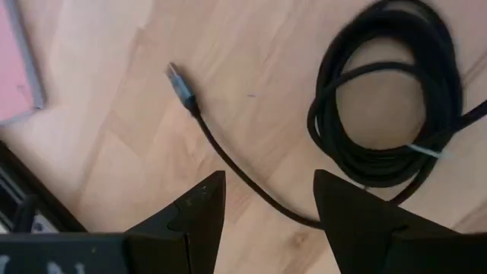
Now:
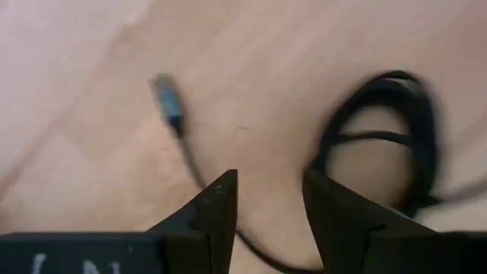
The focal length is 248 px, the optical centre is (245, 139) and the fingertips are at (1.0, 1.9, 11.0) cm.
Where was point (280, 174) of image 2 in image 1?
[291, 130]
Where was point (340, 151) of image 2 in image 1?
[345, 90]
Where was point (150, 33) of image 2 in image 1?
[158, 29]
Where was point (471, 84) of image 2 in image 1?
out of view
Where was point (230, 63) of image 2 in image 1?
[228, 37]
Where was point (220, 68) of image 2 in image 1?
[220, 44]
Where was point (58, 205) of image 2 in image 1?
[120, 193]
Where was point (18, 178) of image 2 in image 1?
[90, 177]
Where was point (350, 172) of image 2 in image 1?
[359, 111]
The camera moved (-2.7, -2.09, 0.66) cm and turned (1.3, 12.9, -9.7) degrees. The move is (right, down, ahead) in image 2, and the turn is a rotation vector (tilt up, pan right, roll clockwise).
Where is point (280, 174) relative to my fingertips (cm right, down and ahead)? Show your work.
In image 1: (291, 130)
Lens distortion: small
Corrected for the turn = (291, 130) rotated by (-1.3, -12.9, 9.7) degrees = (235, 139)
Parallax in x = 235 - 280 = -45 px
Pixels from centre = 235 - 245 = -10 px
Depth = (focal length * move right - pixels from centre * move ahead) / parallax = (248 * (-2.7) - (-10) * 0.66) / (-45) = (-669.6 - (-6.6)) / (-45) = -663 / (-45) = 14.7 cm
Right of the camera = (x - centre x) * depth / focal length = (280 - 245) * 14.7 / 248 = 2.1 cm
Down from the camera = (y - centre y) * depth / focal length = (174 - 139) * 14.7 / 248 = 2.1 cm
From the fingertips = (right, down, depth) - fingertips = (2.1, 2.1, 14.7) - (1.0, 1.9, 11.0) = (1.1, 0.2, 3.7) cm
Is that point where the fingertips would close? no
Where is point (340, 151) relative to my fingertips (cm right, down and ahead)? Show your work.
In image 1: (345, 90)
Lens distortion: small
Corrected for the turn = (345, 90) rotated by (-1.3, -12.9, 9.7) degrees = (290, 111)
Parallax in x = 290 - 340 = -50 px
Pixels from centre = 290 - 245 = 45 px
Depth = (focal length * move right - pixels from centre * move ahead) / parallax = (248 * (-2.7) - 45 * 0.66) / (-50) = (-669.6 - 29.7) / (-50) = -699.3 / (-50) = 14.0 cm
Right of the camera = (x - centre x) * depth / focal length = (340 - 245) * 14.0 / 248 = 5.4 cm
Down from the camera = (y - centre y) * depth / focal length = (151 - 139) * 14.0 / 248 = 0.7 cm
From the fingertips = (right, down, depth) - fingertips = (5.4, 0.7, 14.0) - (1.0, 1.9, 11.0) = (4.4, -1.2, 3.0) cm
Is that point where the fingertips would close? no
